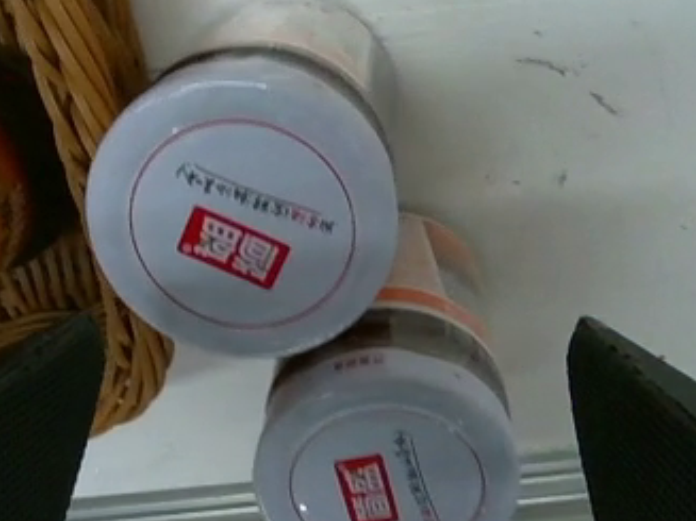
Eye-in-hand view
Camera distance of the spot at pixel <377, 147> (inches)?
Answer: 6.2in
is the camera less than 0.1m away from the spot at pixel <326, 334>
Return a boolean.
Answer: False
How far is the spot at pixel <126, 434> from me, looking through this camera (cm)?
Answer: 30.8cm
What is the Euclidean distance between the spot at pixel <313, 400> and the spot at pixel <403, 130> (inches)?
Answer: 4.0in
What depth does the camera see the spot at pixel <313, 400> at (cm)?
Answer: 18.3cm
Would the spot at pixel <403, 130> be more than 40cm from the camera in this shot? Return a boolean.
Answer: False
